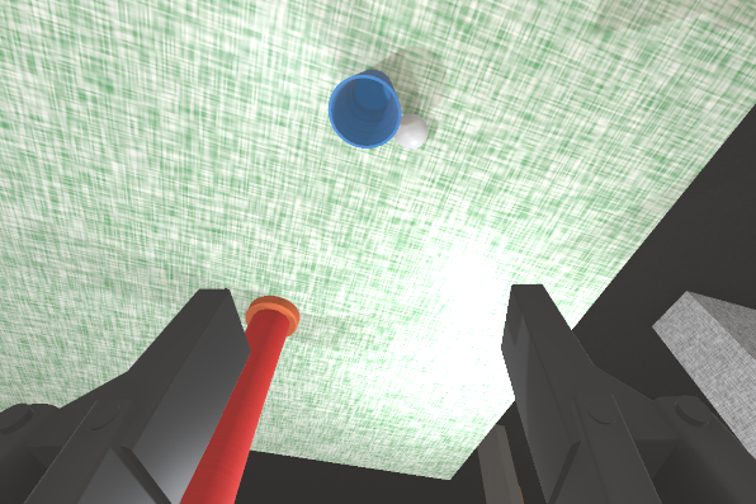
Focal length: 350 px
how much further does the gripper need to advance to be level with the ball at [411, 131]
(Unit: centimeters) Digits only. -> 34.6
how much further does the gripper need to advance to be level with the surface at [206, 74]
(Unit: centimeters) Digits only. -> 38.6
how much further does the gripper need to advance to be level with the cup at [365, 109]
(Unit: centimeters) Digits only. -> 37.8
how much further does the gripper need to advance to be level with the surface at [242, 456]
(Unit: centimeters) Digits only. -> 13.8
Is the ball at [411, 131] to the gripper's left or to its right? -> right
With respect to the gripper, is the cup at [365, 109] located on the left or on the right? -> left
